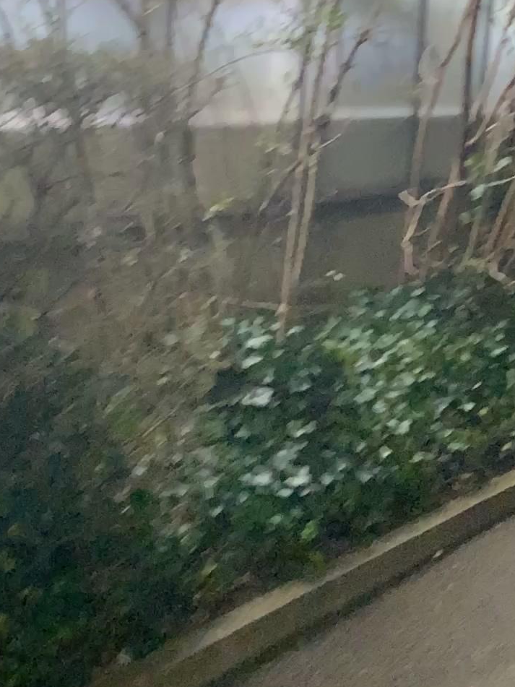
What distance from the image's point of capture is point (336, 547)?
345 cm

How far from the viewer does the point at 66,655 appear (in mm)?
2640

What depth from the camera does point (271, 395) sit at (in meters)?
3.64

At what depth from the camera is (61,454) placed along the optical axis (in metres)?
2.50

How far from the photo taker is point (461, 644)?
308 cm

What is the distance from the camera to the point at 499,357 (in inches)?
183

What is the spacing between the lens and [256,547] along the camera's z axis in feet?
10.6

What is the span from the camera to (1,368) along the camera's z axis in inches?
90.2

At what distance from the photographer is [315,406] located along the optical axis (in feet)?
12.2
